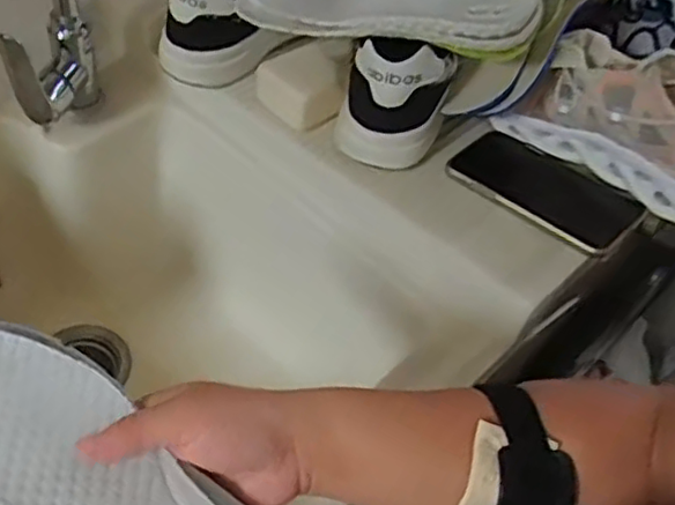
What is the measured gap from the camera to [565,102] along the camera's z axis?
655 millimetres

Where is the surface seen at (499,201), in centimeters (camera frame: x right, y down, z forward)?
(13.5, -4.1, 63.5)

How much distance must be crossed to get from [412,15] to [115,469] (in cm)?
41.8

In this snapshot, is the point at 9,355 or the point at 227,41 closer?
the point at 9,355

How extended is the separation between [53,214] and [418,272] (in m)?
0.421

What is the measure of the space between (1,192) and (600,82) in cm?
58.3

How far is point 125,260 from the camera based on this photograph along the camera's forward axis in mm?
868

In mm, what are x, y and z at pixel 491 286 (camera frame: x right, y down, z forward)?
(121, 28, 592)

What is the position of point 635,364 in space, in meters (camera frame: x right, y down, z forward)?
(0.646, 0.253, 1.667)

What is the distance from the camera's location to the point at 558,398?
387 millimetres

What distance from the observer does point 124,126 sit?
0.751 m

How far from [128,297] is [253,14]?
0.430 meters

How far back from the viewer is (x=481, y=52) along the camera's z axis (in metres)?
0.567

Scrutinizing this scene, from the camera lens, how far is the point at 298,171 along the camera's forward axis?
68.7cm

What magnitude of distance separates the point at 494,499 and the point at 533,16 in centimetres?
36.5

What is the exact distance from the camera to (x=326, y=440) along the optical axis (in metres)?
0.354

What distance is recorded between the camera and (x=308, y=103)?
66.0 cm

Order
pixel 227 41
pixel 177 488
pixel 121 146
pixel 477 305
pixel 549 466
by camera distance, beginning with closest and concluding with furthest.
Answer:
pixel 177 488
pixel 549 466
pixel 477 305
pixel 227 41
pixel 121 146

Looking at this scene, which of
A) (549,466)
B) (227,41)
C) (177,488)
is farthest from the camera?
(227,41)

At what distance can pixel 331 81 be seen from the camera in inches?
26.80

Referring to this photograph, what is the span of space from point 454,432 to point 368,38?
35.5cm

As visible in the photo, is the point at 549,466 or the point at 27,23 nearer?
the point at 549,466
